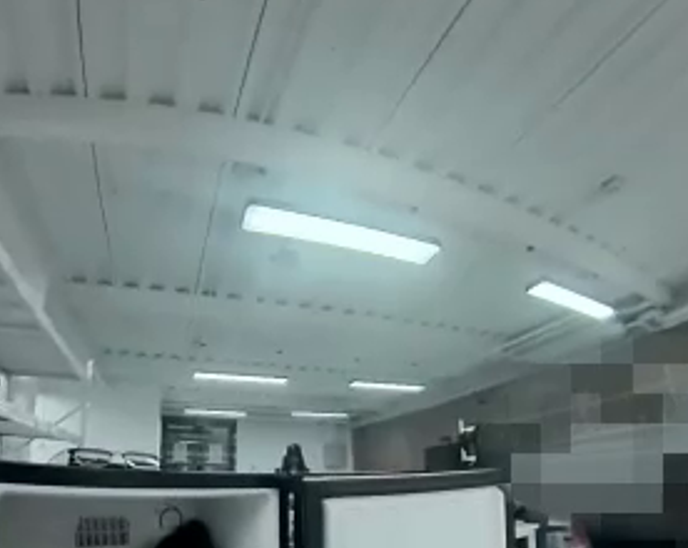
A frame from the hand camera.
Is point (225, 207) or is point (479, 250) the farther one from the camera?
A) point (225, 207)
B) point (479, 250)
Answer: B)
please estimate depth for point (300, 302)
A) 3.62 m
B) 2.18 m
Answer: A)
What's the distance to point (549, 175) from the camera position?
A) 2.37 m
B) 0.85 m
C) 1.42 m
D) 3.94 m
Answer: A)
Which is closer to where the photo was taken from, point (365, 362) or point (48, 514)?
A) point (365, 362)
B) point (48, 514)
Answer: B)
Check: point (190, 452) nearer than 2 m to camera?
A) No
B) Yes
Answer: A)
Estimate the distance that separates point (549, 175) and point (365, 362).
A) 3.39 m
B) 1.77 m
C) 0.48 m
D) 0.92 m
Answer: A)
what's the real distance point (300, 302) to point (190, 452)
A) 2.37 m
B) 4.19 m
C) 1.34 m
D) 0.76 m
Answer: A)
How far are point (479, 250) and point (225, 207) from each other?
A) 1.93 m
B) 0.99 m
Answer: A)
